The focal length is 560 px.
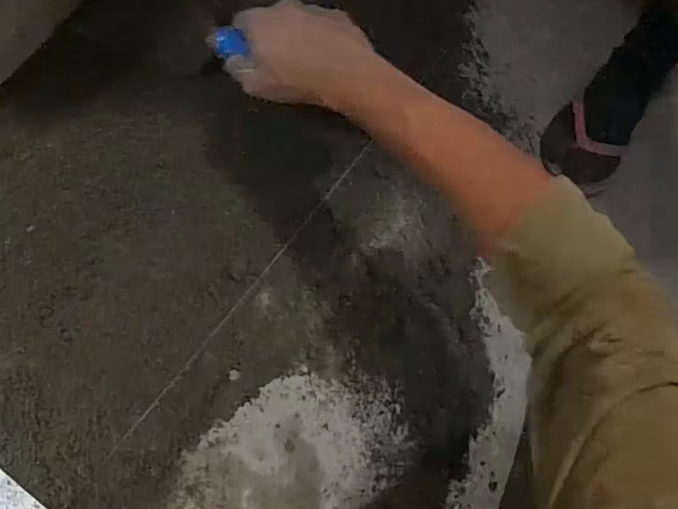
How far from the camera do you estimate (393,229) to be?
59.1 cm

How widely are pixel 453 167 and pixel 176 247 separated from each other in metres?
0.291

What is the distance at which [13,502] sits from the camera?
1.357ft

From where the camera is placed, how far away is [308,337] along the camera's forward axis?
21.24 inches

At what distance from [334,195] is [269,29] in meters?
0.204

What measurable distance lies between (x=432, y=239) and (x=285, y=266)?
0.547ft

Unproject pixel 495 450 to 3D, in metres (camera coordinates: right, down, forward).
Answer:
(0.186, 0.203, 0.586)

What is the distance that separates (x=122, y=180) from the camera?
519 mm

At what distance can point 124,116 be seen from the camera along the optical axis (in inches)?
21.08

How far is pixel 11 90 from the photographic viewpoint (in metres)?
0.511

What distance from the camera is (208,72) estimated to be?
0.572 meters

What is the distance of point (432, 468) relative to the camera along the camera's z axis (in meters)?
0.557

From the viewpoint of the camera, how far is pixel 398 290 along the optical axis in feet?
1.889

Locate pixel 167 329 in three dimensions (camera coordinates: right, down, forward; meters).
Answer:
(-0.158, 0.069, 0.498)

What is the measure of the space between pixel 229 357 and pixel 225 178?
176 millimetres

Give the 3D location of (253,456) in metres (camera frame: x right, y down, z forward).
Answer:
(-0.077, 0.191, 0.504)
